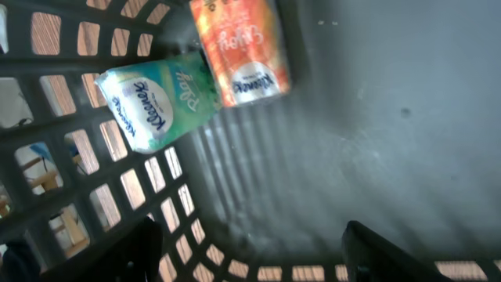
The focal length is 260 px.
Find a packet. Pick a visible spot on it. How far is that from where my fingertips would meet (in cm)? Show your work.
Where the fingertips would meet: pixel (249, 231), depth: about 9.5 cm
Packet: pixel (159, 92), depth: about 15.7 cm
Ahead = object depth - fingertip depth = 15.7 - 9.5 = 6.2 cm
Right of the fingertips: about -5.6 cm
Down from the fingertips: about -6.4 cm
Straight-line distance = sqrt(ahead^2 + right^2 + down^2) = sqrt(6.2^2 + (-5.6)^2 + (-6.4)^2) = 10.5 cm
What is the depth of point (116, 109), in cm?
14.9
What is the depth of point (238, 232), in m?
0.248
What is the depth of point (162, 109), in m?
0.156
